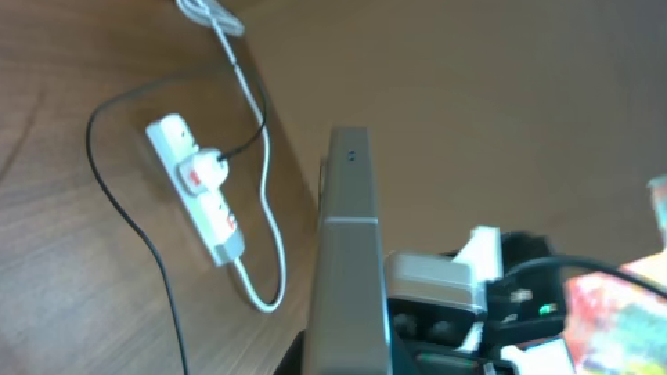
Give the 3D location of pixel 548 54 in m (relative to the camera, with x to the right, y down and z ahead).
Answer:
(0.396, -0.245, 0.816)

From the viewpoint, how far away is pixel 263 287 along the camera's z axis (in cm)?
68.5

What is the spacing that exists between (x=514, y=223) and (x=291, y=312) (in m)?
0.499

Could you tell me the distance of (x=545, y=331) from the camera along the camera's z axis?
277 millimetres

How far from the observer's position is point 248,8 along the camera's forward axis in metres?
0.927

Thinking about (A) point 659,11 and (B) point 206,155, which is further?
(A) point 659,11

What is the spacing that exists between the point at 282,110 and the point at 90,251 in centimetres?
60.7

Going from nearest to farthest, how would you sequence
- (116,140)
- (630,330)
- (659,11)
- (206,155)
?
(116,140)
(206,155)
(659,11)
(630,330)

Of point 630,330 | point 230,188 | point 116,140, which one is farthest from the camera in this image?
point 630,330

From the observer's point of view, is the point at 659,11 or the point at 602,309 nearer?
the point at 659,11

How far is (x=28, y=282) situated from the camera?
0.361m

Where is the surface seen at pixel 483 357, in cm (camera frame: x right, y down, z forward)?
(7.5, 8.5, 22.0)

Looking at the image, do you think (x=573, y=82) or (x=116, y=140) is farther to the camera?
(x=573, y=82)

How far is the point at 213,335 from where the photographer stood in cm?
54.4

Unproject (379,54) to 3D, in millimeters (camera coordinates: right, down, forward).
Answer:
(93, -265, 898)

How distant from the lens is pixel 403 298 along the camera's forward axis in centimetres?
18.6

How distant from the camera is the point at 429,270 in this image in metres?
0.187

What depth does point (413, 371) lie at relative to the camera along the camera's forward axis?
7.2 centimetres

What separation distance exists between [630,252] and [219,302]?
82.2 centimetres

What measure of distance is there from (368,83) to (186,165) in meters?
0.484

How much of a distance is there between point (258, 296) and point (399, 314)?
496 mm

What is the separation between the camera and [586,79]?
812mm

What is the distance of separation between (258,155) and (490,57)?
474 millimetres
